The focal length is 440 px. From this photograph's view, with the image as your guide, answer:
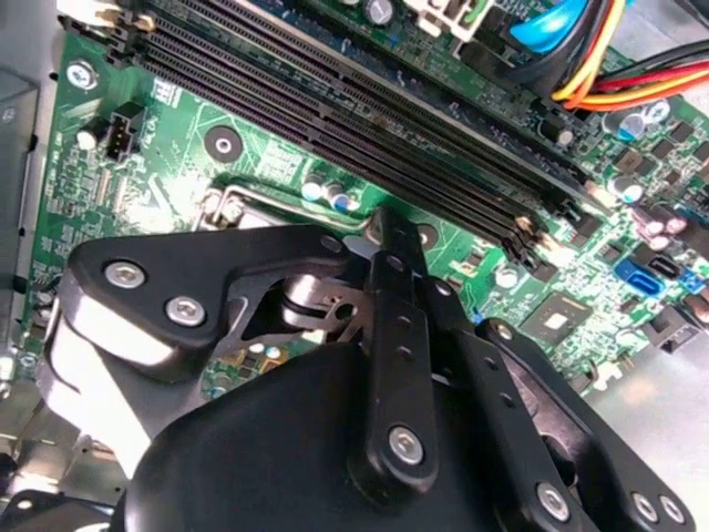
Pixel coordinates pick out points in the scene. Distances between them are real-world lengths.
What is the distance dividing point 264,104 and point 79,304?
3.19 inches

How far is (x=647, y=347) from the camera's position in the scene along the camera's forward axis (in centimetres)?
19.4

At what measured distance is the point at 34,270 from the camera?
167 millimetres

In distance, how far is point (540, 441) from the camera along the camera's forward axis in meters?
0.081

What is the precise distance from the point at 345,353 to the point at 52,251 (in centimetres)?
13.5

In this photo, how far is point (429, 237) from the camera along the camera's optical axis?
0.161 m

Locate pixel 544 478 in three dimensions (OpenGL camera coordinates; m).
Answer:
(0.032, -0.036, -0.072)

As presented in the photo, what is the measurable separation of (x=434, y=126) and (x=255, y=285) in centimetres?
7.5

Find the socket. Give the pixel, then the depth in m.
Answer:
(238,206), 0.151 m

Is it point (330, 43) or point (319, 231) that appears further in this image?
point (319, 231)

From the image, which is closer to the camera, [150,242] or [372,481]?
[372,481]

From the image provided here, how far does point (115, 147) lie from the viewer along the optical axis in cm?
13.1

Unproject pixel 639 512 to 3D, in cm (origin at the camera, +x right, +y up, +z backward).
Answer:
(5.2, -4.6, -7.9)

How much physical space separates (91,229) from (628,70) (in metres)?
0.170

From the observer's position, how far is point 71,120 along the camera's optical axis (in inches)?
5.33

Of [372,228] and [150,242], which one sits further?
[372,228]

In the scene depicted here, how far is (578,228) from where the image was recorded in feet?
0.451

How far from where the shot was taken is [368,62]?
10.3cm
